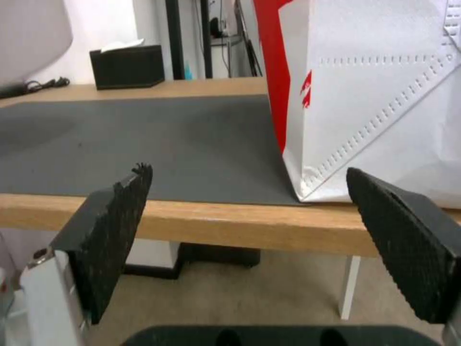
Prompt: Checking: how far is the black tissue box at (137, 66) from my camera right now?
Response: 75.0 cm

